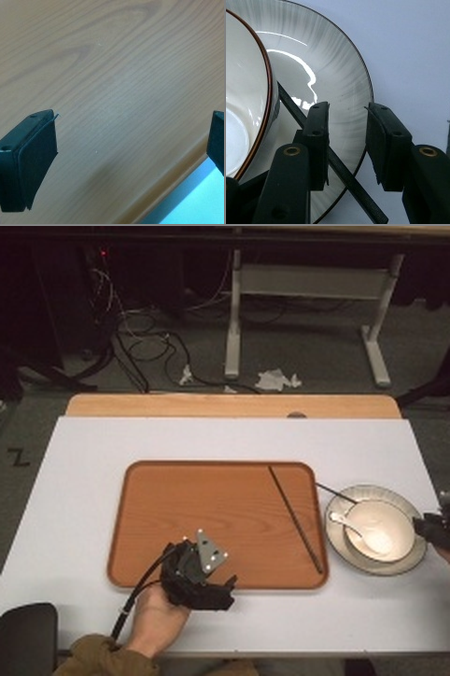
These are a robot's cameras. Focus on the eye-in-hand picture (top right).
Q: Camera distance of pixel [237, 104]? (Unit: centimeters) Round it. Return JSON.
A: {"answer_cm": 13}
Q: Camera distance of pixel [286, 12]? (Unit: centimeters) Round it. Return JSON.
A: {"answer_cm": 16}
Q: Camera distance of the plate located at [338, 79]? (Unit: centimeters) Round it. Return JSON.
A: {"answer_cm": 15}
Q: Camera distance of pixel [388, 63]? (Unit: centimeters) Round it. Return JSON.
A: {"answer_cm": 18}
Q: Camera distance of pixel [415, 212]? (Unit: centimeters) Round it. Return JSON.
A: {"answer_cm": 7}
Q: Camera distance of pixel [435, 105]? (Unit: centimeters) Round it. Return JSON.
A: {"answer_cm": 17}
